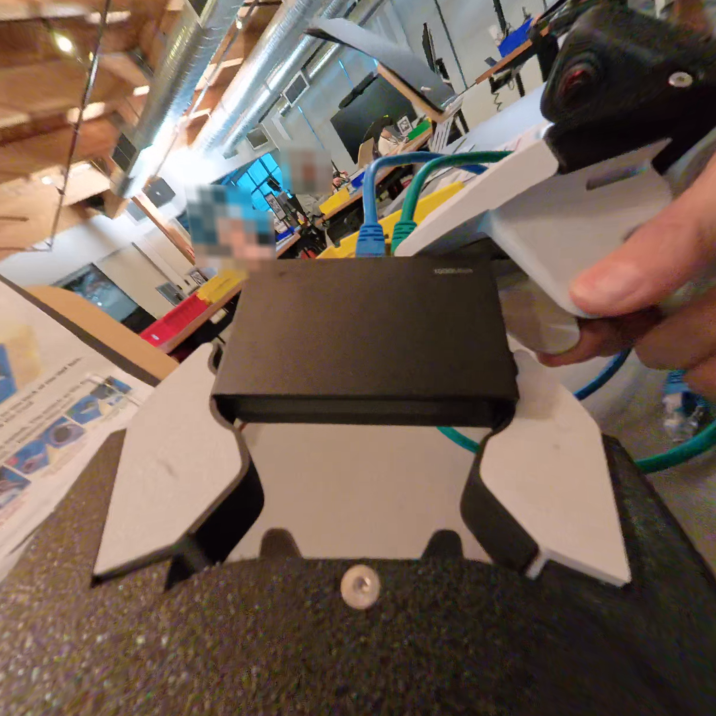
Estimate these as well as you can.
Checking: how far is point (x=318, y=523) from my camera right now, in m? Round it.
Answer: 0.25 meters
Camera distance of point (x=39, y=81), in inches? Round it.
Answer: 137 inches
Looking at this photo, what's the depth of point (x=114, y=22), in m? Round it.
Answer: 3.62 meters
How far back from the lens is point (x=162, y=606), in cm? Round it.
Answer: 5 centimeters
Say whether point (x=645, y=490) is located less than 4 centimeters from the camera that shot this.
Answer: no
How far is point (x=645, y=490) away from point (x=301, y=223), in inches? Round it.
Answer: 177 inches
